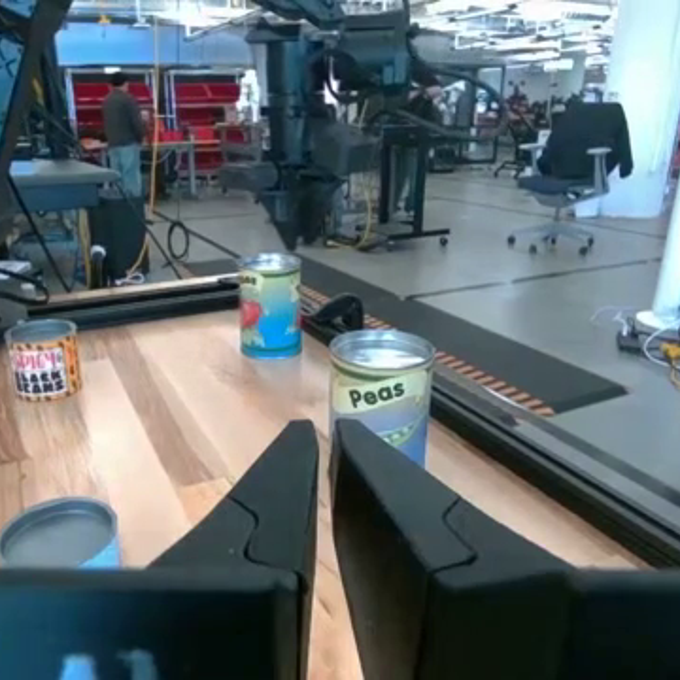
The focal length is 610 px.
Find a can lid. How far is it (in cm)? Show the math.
Position in the image: (386, 350)
Opposite edges: (331, 350), (433, 350)
Size in the image = 433 - 331 = 102 px
True size ≈ 6.6 cm
Distance from the camera = focal length × true size / size in the image = 610 × 6.6 / 102 = 39.5 cm
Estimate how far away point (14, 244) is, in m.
1.076
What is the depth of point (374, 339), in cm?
40.9
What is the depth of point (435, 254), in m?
4.558
